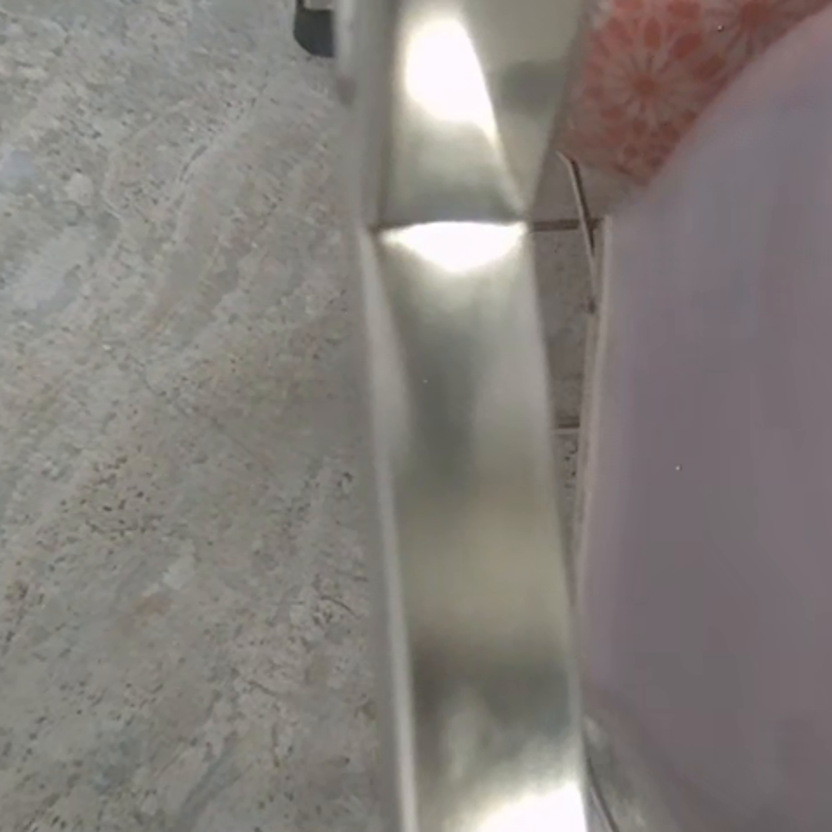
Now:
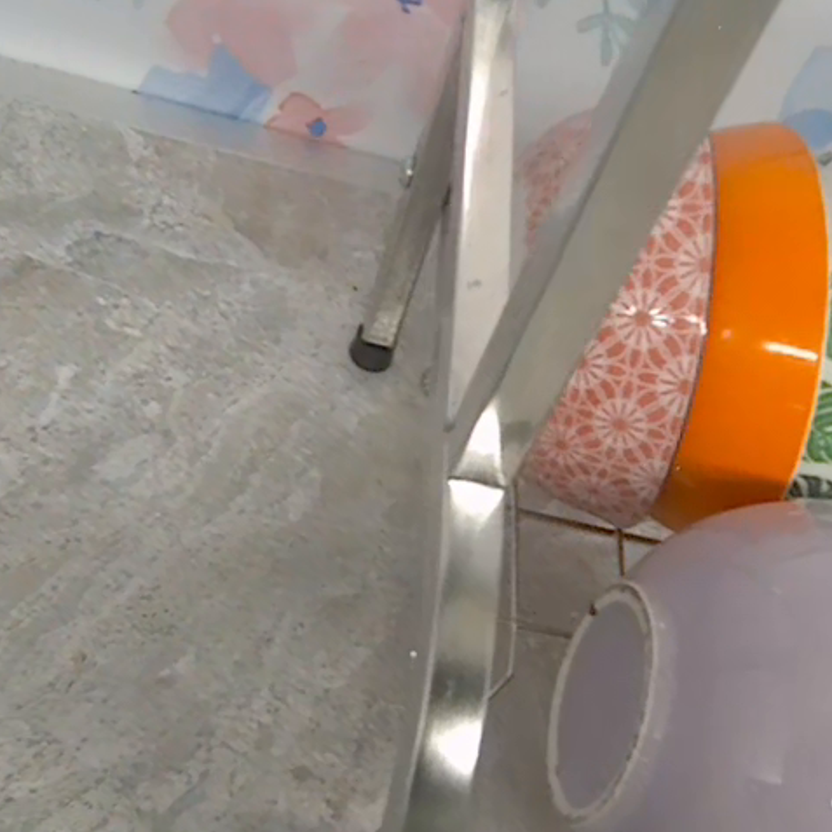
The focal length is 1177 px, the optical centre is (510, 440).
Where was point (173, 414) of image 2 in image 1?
[111, 188]
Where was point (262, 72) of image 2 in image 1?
out of view
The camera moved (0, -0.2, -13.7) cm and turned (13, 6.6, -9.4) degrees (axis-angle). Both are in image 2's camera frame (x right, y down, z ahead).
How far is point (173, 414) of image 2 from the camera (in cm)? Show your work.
Match in image 1: (111, 188)
Lens distortion: small, but non-square pixels can throw off triangulation
Estimated depth ≈ 38.8 cm
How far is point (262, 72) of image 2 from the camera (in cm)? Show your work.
Match in image 1: out of view, so can't triangulate
Estimated depth ≈ 49.0 cm
